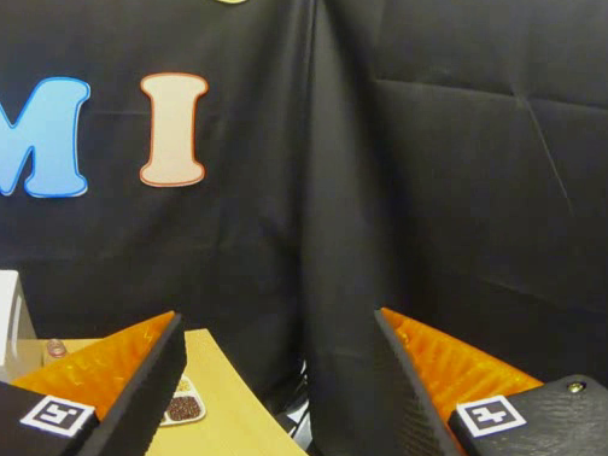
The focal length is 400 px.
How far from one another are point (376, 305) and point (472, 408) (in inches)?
28.76

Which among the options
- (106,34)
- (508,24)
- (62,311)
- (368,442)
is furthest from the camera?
(368,442)

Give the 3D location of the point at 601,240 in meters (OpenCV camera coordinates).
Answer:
(0.456, 0.049, 0.464)

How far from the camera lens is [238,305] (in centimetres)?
99.1

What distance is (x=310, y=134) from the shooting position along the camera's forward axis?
856 millimetres

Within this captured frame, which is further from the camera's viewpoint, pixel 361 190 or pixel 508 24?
pixel 361 190

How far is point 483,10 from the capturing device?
0.565 m

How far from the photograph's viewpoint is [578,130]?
1.577 ft

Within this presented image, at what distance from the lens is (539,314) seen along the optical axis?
1.785ft

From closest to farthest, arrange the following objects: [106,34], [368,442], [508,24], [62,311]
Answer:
1. [508,24]
2. [106,34]
3. [62,311]
4. [368,442]

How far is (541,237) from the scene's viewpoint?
0.533m

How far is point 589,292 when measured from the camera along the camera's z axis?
484 millimetres

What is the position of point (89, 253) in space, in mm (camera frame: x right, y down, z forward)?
(-464, 83, 751)

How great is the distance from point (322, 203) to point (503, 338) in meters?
0.492

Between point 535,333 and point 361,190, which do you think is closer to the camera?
point 535,333

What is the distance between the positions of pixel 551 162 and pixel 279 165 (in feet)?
1.994

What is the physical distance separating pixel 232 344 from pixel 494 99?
0.926 metres

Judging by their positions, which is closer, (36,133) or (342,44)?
(36,133)

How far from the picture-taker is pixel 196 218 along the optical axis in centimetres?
86.6

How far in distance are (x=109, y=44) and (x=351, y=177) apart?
2.007 feet

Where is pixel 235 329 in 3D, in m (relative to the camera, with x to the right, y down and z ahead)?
(-0.180, 0.324, 1.015)

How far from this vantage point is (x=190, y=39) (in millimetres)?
732

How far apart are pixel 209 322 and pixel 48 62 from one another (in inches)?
31.55
